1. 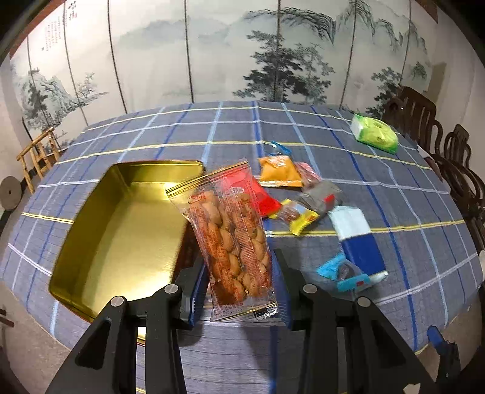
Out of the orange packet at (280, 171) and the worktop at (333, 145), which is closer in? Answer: The orange packet.
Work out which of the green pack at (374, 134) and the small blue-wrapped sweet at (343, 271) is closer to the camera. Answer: The small blue-wrapped sweet.
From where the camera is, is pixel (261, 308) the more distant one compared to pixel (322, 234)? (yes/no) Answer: No.
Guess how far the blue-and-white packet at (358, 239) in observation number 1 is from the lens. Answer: Roughly 8.0 in.
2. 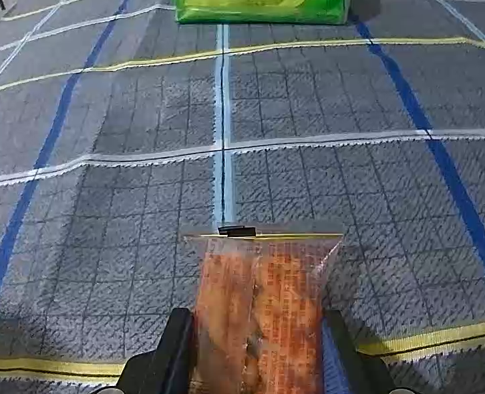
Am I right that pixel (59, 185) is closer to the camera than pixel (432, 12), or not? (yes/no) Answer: Yes.
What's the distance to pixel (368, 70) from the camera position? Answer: Roughly 9.4 in.
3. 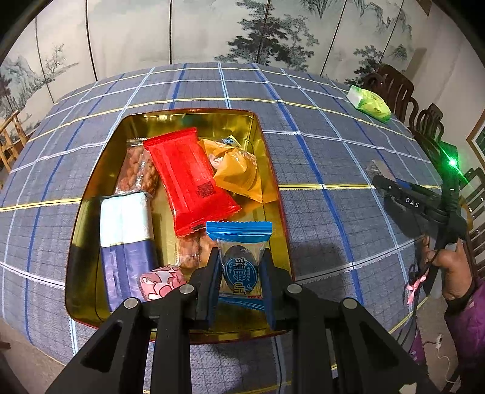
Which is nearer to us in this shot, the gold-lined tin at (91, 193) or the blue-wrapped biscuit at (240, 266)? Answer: The blue-wrapped biscuit.
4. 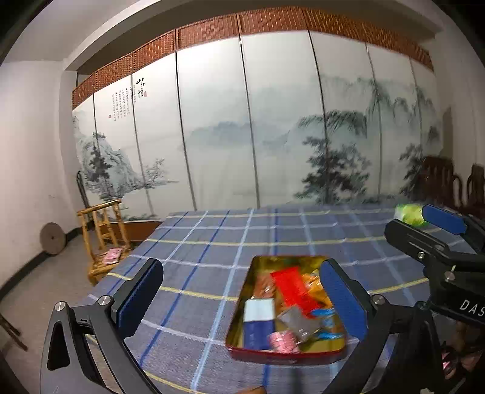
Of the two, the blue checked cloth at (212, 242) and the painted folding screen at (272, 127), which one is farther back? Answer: The painted folding screen.
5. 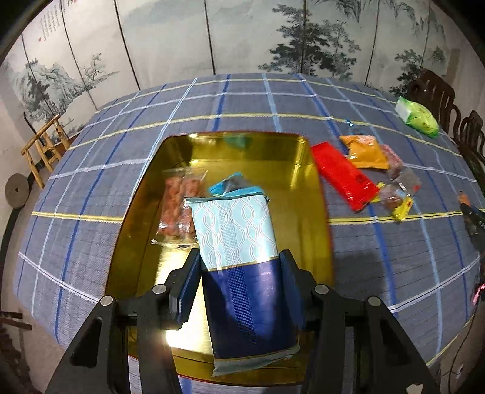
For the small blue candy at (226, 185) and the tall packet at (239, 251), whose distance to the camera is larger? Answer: The small blue candy.
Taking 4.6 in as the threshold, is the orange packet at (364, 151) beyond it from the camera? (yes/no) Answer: Yes.
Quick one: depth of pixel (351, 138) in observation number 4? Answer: Roughly 41.8 in.
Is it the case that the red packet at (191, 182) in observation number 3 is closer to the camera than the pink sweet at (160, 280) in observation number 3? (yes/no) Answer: No.
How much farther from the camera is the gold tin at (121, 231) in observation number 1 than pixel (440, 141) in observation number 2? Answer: 1.7 in.
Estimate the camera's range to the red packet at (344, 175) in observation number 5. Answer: Roughly 8.1 in.
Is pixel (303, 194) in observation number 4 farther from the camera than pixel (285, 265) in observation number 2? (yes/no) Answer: Yes.
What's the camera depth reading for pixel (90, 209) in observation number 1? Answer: Roughly 8.3 in.
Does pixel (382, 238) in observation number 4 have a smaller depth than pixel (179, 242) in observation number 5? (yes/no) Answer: No.
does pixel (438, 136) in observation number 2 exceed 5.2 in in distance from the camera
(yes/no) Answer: Yes.
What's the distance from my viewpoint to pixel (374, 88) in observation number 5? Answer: Roughly 33.2 in.
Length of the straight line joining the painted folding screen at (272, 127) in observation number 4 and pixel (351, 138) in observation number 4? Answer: Roughly 21.8 in.
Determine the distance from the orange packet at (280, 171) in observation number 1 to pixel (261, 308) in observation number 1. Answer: Roughly 8.6 in.
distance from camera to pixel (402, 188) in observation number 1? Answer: Roughly 11.7 in.
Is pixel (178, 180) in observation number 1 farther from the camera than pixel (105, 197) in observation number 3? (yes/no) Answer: Yes.
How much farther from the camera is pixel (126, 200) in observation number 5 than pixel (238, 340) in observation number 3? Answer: 5.1 in.
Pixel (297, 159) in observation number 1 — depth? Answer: Roughly 13.3 in.
